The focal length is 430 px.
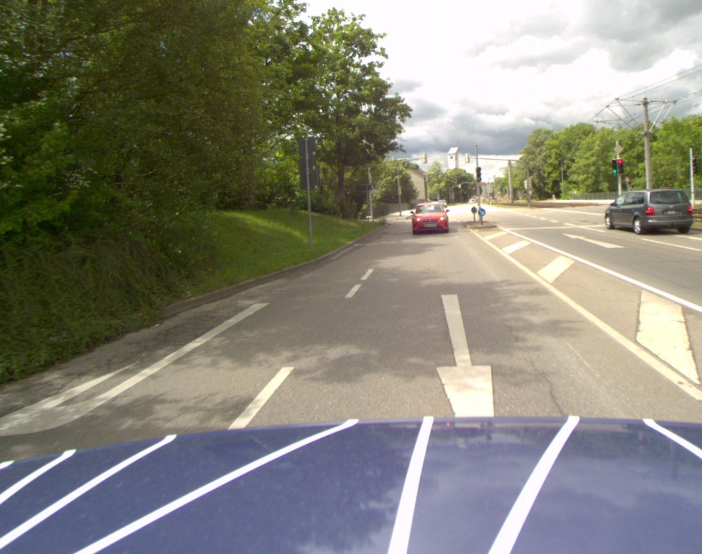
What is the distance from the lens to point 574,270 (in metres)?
8.71

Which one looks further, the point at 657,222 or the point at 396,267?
the point at 657,222

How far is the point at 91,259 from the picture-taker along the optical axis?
6.52 m

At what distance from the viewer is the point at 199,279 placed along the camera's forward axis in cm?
921

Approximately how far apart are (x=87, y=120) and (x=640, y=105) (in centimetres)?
2951

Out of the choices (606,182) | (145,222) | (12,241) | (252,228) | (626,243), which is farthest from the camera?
(606,182)

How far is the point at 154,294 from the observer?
25.0 ft

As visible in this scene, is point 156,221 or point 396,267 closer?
point 156,221

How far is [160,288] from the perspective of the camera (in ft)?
26.2

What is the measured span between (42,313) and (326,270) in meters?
6.55

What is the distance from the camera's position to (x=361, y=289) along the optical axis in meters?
8.57

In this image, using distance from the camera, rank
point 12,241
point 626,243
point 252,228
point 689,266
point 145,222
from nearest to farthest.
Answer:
point 12,241 < point 145,222 < point 689,266 < point 626,243 < point 252,228

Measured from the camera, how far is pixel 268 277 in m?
10.1

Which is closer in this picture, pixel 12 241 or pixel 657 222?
pixel 12 241

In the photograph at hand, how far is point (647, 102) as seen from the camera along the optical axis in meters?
23.0

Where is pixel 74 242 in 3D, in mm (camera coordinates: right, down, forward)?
(-3772, -551, 6874)

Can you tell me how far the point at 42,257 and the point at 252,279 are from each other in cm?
405

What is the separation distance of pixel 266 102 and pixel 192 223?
8.42 feet

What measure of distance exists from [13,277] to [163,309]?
1.91 metres

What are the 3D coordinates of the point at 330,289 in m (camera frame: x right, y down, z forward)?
(-0.32, 0.23, 8.88)

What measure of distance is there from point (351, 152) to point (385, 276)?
1625 centimetres

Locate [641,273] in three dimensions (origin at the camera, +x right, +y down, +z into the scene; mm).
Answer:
(5807, 6, 7762)

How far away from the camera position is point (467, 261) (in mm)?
11187
